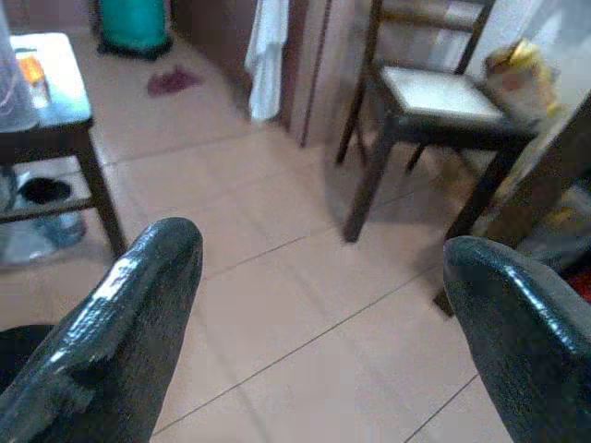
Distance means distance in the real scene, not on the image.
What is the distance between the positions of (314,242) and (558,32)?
3.153 ft

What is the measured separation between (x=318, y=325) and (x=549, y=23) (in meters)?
1.127

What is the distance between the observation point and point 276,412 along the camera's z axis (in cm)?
75.6

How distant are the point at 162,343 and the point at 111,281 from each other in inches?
0.66

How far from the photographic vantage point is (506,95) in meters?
1.078

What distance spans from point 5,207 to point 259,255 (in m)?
0.569

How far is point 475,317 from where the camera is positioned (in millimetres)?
86

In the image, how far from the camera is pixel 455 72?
109.8 cm

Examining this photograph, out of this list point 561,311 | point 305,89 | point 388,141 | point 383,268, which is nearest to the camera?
point 561,311

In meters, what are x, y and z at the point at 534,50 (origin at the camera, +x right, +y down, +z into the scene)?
(0.642, -0.462, 1.018)

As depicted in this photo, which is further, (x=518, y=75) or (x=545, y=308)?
(x=518, y=75)

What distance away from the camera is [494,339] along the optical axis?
7.8 cm

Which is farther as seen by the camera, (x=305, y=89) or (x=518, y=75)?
(x=305, y=89)

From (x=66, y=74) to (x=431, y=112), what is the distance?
77.0 cm

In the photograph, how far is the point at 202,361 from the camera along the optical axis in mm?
800

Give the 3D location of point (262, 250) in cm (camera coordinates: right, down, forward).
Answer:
(-9.7, 8.3, 101.9)

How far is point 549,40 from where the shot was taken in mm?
1139

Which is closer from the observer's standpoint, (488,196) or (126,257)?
(126,257)

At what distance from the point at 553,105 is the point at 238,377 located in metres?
1.088

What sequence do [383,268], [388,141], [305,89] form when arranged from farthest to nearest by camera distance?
[305,89] → [383,268] → [388,141]

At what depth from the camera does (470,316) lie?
88mm

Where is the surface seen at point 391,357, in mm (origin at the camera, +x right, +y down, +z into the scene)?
(214, 319, 867)

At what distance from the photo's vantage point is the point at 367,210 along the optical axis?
1.008m
